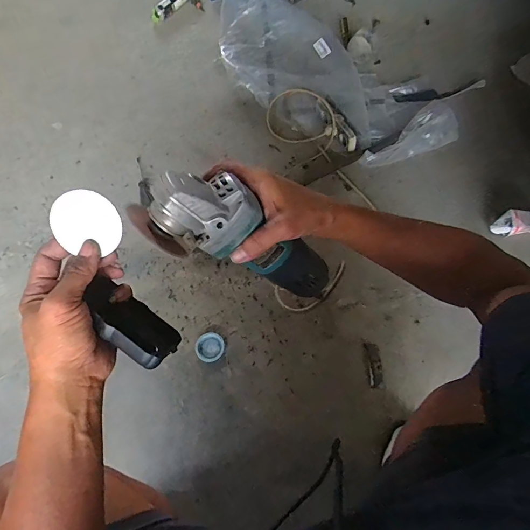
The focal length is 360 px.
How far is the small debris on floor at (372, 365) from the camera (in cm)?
75.4
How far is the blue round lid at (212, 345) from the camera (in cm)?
79.6
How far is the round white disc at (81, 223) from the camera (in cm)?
31.5
